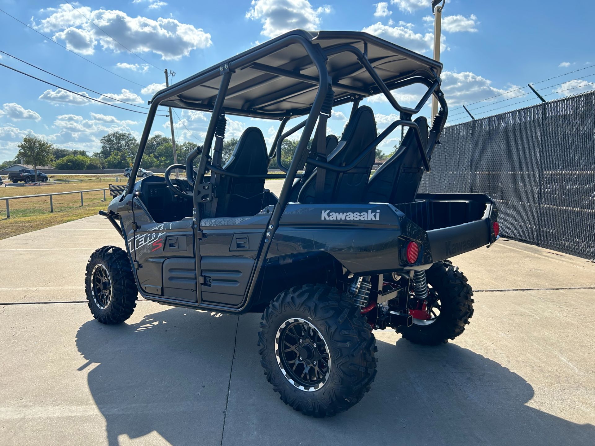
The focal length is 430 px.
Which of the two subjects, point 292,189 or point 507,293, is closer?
point 292,189

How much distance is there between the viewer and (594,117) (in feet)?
21.4

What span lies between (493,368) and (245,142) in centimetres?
269

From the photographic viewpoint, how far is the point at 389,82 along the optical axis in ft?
12.4

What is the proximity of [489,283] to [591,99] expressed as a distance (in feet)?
11.6

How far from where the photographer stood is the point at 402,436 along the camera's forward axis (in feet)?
8.20

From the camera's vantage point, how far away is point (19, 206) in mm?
18391

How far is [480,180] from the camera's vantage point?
950cm

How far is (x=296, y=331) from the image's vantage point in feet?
9.23

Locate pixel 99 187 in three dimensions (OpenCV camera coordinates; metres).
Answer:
(-15.38, -2.76, 33.12)

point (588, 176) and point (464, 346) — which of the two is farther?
point (588, 176)

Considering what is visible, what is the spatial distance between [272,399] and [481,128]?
841 centimetres

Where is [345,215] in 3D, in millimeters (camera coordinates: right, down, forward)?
(292, -46, 2596)

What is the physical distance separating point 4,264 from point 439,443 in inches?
288

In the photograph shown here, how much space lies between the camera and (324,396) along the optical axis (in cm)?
259

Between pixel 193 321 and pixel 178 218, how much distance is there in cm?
112

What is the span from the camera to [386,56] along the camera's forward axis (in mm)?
3154

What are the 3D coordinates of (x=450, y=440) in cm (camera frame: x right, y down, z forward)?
(88, 125, 245)

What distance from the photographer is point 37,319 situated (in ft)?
14.9

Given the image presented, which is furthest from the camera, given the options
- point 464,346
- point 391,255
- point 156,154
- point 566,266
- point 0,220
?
point 156,154

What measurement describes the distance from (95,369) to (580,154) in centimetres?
736

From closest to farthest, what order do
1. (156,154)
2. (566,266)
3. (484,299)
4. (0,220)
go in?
1. (484,299)
2. (566,266)
3. (0,220)
4. (156,154)
